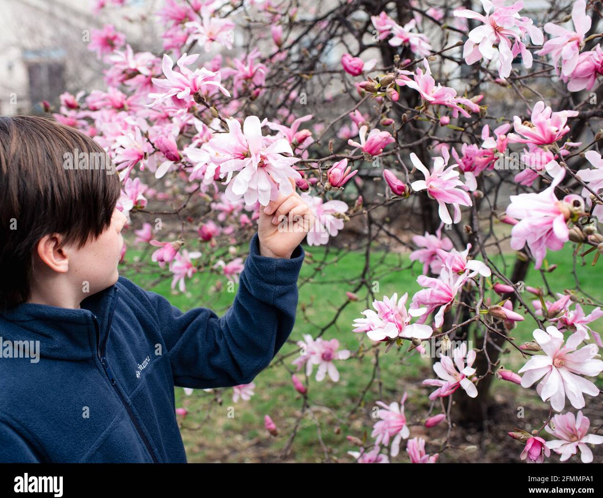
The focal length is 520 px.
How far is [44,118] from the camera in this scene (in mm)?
1153

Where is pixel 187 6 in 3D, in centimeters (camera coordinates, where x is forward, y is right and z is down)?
(204, -45, -95)

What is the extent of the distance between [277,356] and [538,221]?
285 centimetres

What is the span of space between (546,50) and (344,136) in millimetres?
1473

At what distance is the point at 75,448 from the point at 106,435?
0.19 feet

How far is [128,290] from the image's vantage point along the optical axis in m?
1.37

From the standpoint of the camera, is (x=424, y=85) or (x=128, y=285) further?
(x=128, y=285)

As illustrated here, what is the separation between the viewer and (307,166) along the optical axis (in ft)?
4.63

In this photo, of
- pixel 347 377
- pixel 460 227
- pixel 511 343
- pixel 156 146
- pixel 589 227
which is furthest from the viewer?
pixel 347 377

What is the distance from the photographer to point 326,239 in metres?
1.30

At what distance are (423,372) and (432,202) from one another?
5.59 ft

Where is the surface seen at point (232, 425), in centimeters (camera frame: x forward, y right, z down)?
(306, -40, 104)

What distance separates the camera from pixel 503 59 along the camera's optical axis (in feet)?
3.66

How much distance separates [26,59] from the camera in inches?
352

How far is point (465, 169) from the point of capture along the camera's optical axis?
131 cm

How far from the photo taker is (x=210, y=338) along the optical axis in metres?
1.36

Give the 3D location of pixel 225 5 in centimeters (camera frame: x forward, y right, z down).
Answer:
(195, -29, -92)

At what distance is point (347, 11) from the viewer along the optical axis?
2074mm

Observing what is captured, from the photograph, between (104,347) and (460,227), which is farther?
(460,227)

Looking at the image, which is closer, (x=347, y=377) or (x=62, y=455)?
(x=62, y=455)

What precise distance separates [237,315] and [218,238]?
3.14 ft

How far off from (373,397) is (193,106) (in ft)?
8.05

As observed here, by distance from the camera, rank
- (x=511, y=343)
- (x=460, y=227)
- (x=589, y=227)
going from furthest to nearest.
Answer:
(x=460, y=227), (x=511, y=343), (x=589, y=227)
